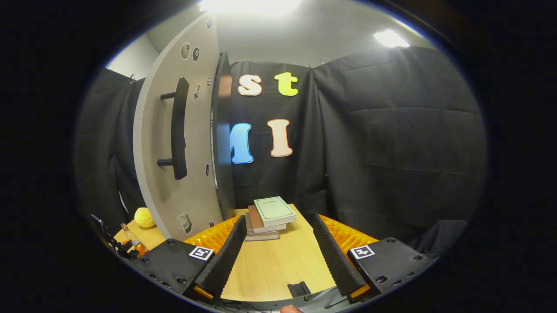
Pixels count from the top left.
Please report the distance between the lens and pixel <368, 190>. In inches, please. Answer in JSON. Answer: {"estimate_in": 27.1}
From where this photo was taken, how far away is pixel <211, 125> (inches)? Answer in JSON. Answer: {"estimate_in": 15.8}
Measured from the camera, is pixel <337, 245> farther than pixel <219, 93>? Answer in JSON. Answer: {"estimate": false}
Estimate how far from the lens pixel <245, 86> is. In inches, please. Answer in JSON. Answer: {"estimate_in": 35.2}
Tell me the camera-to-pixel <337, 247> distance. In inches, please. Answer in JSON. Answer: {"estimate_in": 3.1}
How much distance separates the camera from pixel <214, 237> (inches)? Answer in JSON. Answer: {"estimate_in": 3.7}
